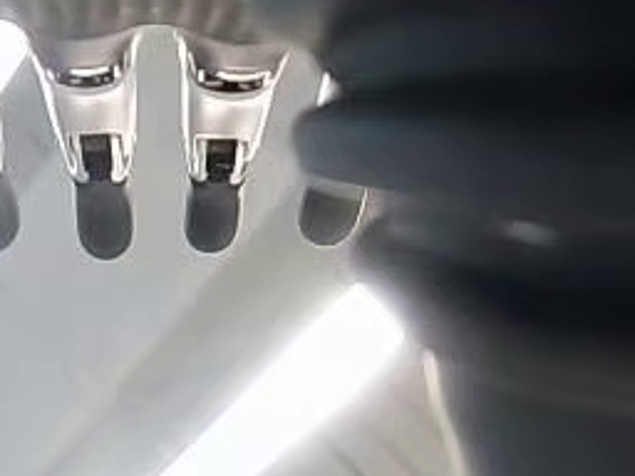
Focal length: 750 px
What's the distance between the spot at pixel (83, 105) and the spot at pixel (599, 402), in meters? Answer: Roughly 0.128 m
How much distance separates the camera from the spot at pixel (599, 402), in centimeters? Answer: Roughly 6.2 cm
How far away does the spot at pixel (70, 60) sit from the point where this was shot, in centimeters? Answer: Roughly 13.4 cm
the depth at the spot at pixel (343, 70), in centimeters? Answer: Roughly 7.0 cm
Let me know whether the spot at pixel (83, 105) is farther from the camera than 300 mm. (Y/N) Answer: N
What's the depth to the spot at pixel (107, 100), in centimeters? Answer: Roughly 16.1 cm
